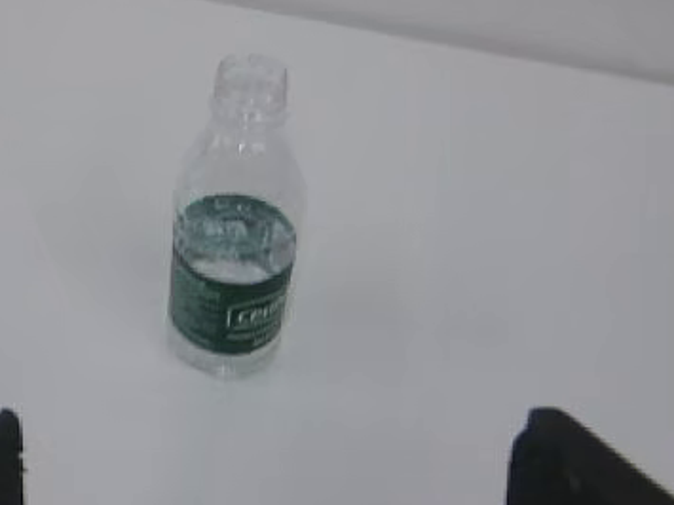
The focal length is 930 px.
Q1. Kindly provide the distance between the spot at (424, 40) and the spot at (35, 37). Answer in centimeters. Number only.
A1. 28.1

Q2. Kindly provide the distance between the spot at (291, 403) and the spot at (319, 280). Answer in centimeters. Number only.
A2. 8.5

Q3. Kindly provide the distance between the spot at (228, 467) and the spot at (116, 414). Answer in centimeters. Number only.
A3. 6.0

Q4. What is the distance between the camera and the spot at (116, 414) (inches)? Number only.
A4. 17.3

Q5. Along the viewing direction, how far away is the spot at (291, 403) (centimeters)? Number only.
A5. 46.2

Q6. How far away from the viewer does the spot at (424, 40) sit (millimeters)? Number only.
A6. 700

